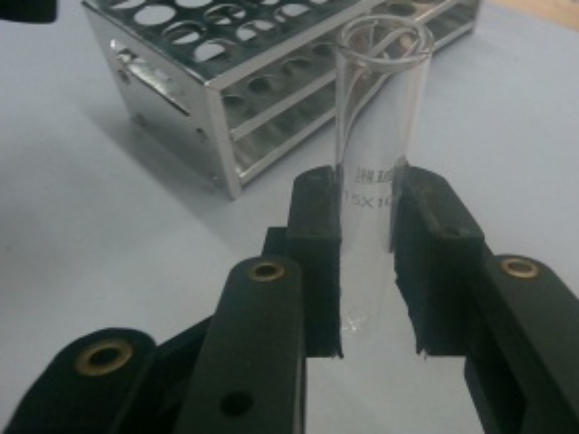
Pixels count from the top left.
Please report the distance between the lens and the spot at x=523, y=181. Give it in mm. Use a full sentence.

In this image, the depth of the spot at x=523, y=181 is roughly 230 millimeters.

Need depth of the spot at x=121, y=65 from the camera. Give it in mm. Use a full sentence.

The camera sees the spot at x=121, y=65 at a depth of 239 millimeters.

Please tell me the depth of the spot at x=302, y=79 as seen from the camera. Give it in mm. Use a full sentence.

The distance between the lens and the spot at x=302, y=79 is 225 millimeters.

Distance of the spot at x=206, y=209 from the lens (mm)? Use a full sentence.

The picture puts the spot at x=206, y=209 at a depth of 233 millimeters.

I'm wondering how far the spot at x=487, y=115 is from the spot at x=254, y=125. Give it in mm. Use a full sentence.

The direct distance between the spot at x=254, y=125 and the spot at x=487, y=115 works out to 155 millimeters.

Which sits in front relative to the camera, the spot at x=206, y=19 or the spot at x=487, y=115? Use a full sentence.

From the camera's viewpoint, the closer of the spot at x=206, y=19 and the spot at x=487, y=115 is the spot at x=206, y=19.

